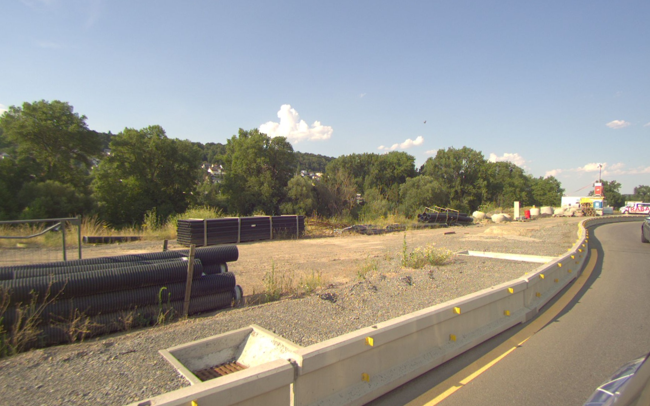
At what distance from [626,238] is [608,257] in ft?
25.4

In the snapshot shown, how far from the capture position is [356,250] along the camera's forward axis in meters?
13.3

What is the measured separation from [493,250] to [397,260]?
336 centimetres

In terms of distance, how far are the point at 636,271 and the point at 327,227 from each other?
14.7m

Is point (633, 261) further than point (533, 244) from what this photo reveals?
No

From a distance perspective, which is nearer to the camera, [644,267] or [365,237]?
[644,267]

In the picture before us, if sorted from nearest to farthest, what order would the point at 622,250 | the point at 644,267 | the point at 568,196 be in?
the point at 644,267, the point at 622,250, the point at 568,196

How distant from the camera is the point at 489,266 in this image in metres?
9.16

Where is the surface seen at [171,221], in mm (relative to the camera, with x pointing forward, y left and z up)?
(18599, 7774, -907)

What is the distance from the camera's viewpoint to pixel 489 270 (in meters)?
8.35

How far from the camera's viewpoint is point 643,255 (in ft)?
36.2

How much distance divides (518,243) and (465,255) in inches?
192

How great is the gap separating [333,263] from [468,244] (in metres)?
5.82

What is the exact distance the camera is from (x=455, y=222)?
31.2 m

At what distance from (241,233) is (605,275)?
12213 mm

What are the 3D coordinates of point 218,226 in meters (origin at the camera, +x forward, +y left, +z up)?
(15.14, 4.35, -0.94)

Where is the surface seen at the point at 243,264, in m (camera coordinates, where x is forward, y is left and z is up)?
(10.02, 2.21, -1.61)

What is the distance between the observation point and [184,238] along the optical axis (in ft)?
47.9

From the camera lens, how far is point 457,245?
539 inches

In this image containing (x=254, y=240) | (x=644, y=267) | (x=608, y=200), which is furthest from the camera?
(x=608, y=200)

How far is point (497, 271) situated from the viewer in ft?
27.2

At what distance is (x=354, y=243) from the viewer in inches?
632

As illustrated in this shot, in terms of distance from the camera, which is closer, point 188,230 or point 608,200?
point 188,230
